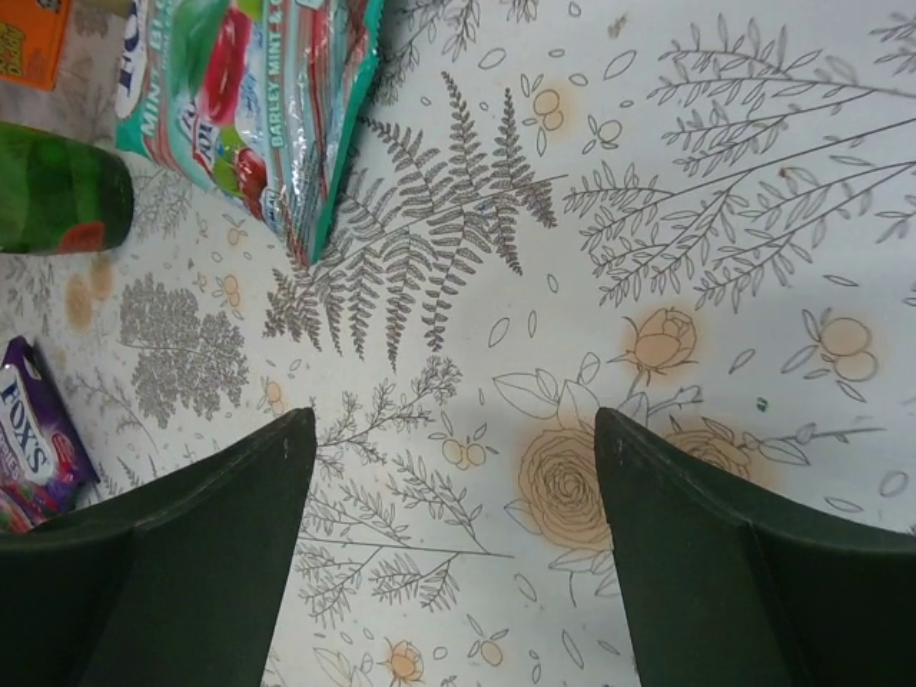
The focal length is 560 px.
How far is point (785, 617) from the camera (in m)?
0.06
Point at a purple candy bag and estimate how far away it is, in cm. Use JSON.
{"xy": [43, 454], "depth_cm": 37.9}
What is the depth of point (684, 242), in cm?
15.8
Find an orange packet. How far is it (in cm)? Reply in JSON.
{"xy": [33, 25], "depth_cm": 34.6}
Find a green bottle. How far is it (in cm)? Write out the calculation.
Pixel: (65, 189)
Edges: (66, 139), (66, 252)
Size in pixels = 252 − 139 = 113 px
Actual size ≈ 6.1 cm
Distance from the camera = focal length × actual size ÷ size in pixels = 560 × 6.1 ÷ 113 = 30.2 cm
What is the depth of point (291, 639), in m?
0.28
